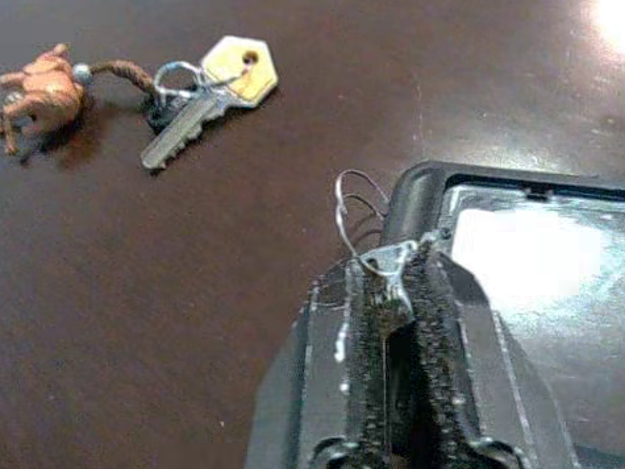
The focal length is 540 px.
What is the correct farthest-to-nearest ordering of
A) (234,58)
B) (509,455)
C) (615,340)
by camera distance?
(234,58), (615,340), (509,455)

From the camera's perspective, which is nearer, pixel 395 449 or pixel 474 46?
pixel 395 449

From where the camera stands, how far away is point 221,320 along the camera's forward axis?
13.5 cm

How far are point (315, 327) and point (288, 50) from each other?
0.418ft

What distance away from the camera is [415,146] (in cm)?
15.1

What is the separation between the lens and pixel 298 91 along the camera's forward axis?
172 millimetres

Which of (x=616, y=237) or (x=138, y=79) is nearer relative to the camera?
(x=616, y=237)

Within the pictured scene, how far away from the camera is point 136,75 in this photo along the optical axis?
0.178 m

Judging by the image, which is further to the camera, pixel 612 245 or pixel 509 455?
pixel 612 245

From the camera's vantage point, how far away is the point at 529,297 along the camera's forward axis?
0.113 metres

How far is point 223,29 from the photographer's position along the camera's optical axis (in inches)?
7.64

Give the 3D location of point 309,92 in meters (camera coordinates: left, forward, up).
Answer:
(0.001, 0.171, 0.046)

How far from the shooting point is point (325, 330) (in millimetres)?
81

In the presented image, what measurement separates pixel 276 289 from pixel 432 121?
0.067 m

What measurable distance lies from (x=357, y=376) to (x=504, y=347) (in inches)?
0.84

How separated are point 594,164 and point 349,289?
8.5cm

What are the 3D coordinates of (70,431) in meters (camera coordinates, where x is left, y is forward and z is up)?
(0.057, 0.130, -0.046)

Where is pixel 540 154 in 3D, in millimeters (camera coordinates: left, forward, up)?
(-61, 140, 21)

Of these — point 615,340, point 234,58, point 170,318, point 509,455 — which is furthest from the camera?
point 234,58

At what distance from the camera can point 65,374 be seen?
0.138m

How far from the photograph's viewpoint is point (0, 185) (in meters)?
0.182

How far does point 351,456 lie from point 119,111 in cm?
15.6

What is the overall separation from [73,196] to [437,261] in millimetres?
126
